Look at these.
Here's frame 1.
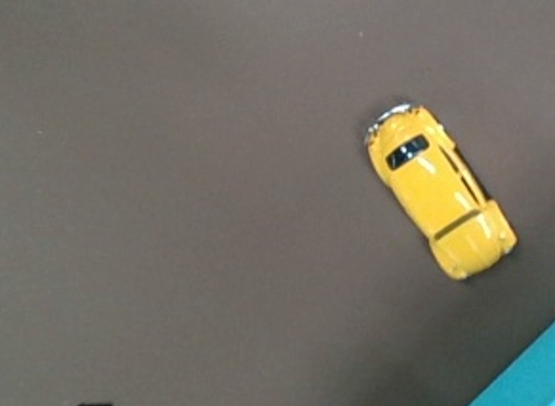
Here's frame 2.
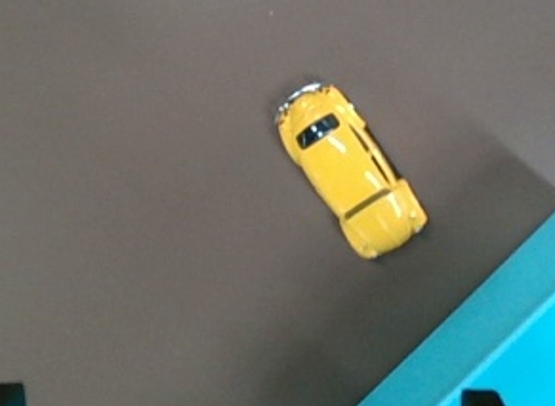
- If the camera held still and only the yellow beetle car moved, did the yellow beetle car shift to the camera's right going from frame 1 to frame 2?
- no
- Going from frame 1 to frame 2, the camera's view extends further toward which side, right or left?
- right
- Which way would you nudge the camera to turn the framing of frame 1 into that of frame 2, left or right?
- right
